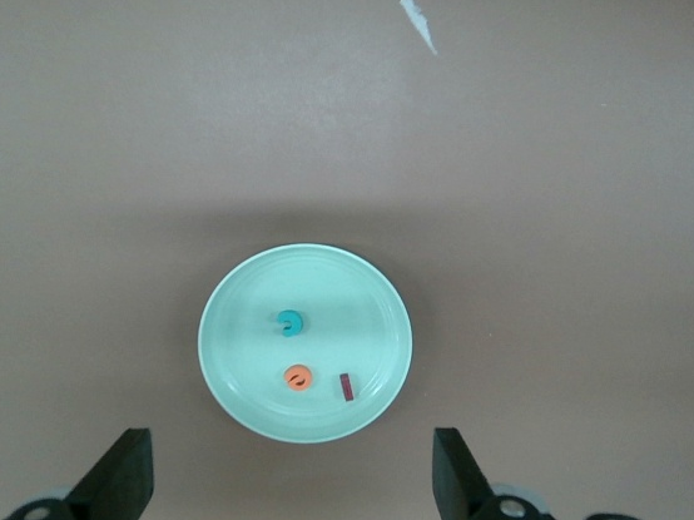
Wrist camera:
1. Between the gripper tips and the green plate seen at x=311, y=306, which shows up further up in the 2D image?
the green plate seen at x=311, y=306
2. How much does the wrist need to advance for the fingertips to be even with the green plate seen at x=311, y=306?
29.3 centimetres
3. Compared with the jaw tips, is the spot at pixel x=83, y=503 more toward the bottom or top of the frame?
bottom
